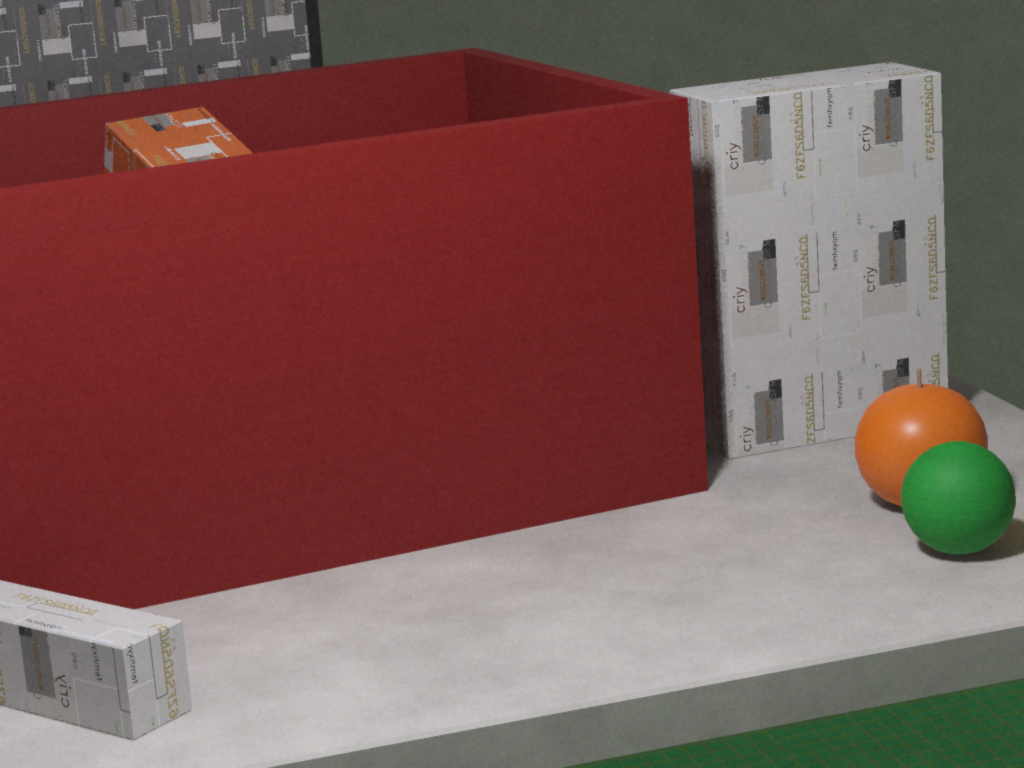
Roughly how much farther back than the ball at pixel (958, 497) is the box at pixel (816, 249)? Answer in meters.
0.20 metres.
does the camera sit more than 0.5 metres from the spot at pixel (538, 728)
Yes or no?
Yes.
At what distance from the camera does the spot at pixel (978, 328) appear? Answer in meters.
4.12 metres.
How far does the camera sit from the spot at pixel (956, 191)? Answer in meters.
4.07 metres.
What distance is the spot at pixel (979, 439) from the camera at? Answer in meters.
1.23 metres.
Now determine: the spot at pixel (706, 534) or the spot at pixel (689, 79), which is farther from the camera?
The spot at pixel (689, 79).
